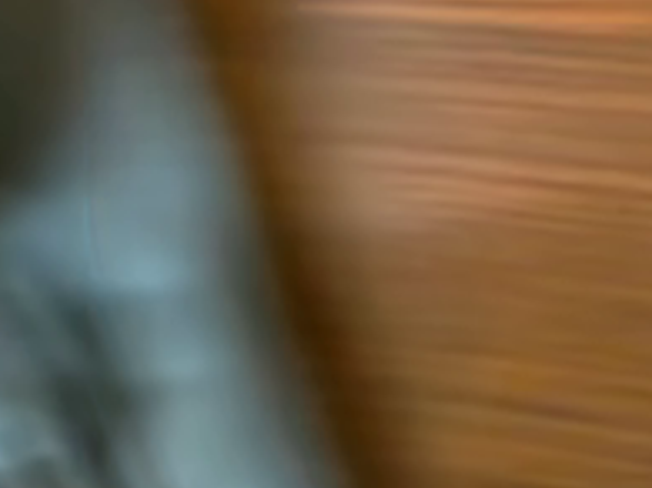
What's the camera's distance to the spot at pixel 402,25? 156 mm
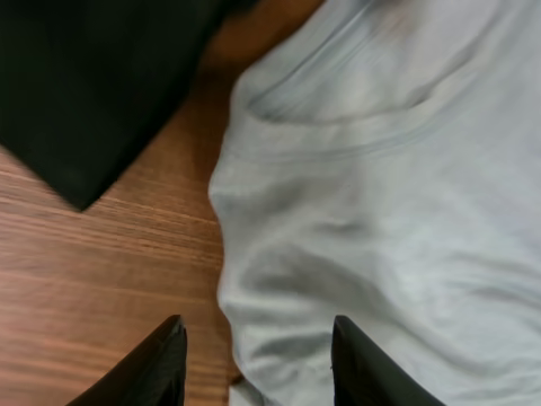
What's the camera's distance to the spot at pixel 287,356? 185 mm
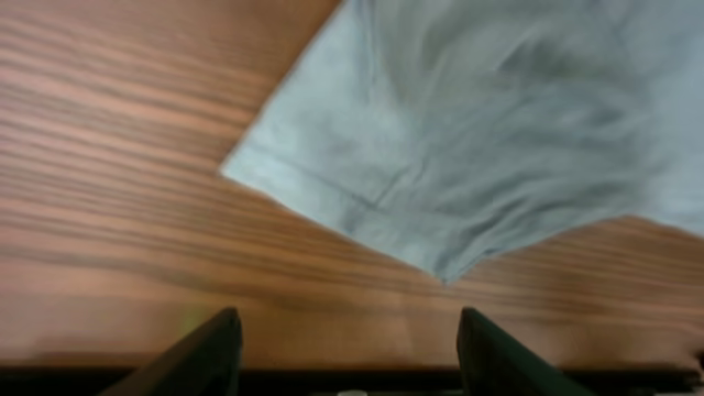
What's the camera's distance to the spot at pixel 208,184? 169 mm
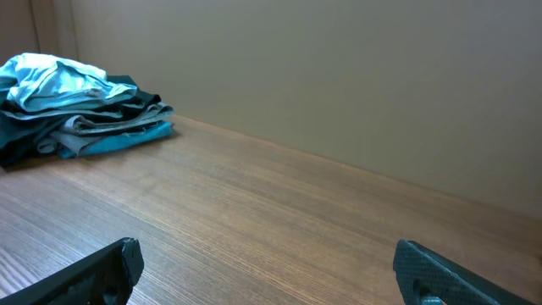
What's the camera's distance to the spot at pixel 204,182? 484 mm
